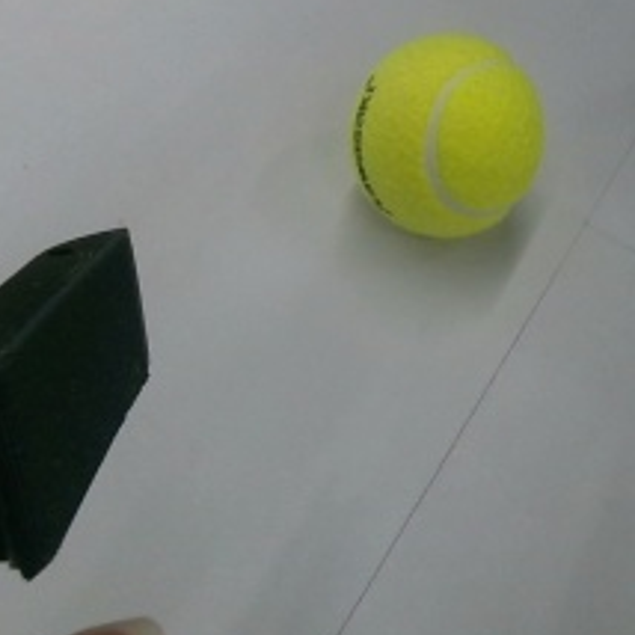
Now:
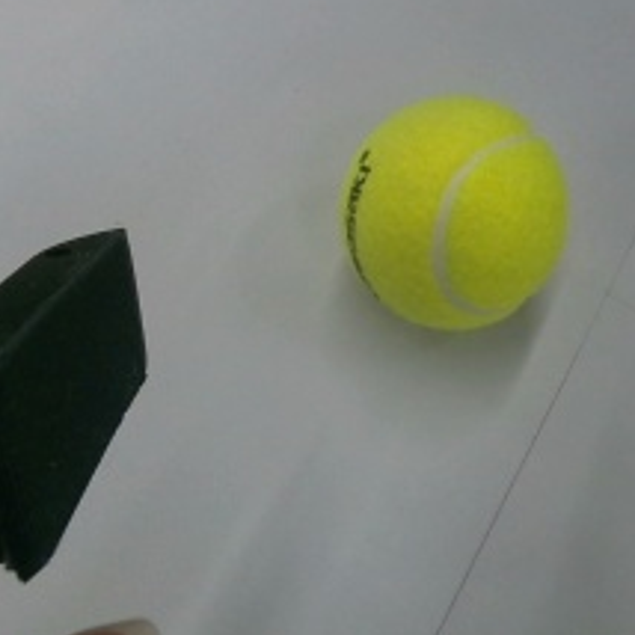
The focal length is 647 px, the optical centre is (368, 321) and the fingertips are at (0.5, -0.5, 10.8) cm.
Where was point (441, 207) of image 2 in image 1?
[433, 111]
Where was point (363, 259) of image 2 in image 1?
[367, 165]
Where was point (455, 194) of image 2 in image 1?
[445, 101]
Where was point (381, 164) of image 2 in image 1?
[383, 82]
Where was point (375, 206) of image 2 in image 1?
[377, 116]
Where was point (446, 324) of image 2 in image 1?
[439, 231]
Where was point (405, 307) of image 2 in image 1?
[402, 207]
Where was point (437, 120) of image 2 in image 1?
[431, 45]
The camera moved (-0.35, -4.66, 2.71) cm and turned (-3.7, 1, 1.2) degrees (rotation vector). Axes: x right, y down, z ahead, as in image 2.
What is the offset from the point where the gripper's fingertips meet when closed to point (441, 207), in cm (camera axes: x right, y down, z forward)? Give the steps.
Match in image 1: (433, 111)
Lens distortion: small
With the camera's turn undone = (433, 111) rotated by (3.7, -1, -1.2) degrees = (418, 63)
Parallax in y = 63 - 207 = -144 px
Pixels from centre = 63 - 321 = -258 px
Depth = (focal length * move down - pixels from centre * move ahead) / parallax = (647 * (-4.66) - (-258) * 2.71) / (-144) = (-3015.02 - (-699.18)) / (-144) = -2315.84 / (-144) = 16.1 cm
Right of the camera = (x - centre x) * depth / focal length = (441 - 368) * 16.1 / 647 = 1.8 cm
Down from the camera = (y - centre y) * depth / focal length = (207 - 321) * 16.1 / 647 = -2.8 cm
From the fingertips = (right, down, depth) - fingertips = (1.8, -2.8, 16.1) - (0.5, -0.5, 10.8) = (1.3, -2.3, 5.3) cm
Would closing now pinch that exact spot? no
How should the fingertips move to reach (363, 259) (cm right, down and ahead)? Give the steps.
Match in image 1: (367, 165)
Lens distortion: small
With the camera's turn undone = (367, 165) rotated by (3.7, -1, -1.2) degrees = (352, 120)
Parallax in y = 120 - 259 = -139 px
Pixels from centre = 120 - 321 = -201 px
Depth = (focal length * move down - pixels from centre * move ahead) / parallax = (647 * (-4.66) - (-201) * 2.71) / (-139) = (-3015.02 - (-544.71)) / (-139) = -2470.31 / (-139) = 17.8 cm
Right of the camera = (x - centre x) * depth / focal length = (363 - 368) * 17.8 / 647 = -0.1 cm
Down from the camera = (y - centre y) * depth / focal length = (259 - 321) * 17.8 / 647 = -1.7 cm
From the fingertips = (right, down, depth) - fingertips = (-0.1, -1.7, 17.8) - (0.5, -0.5, 10.8) = (-0.6, -1.2, 7.0) cm
Would closing now pinch that exact spot? no
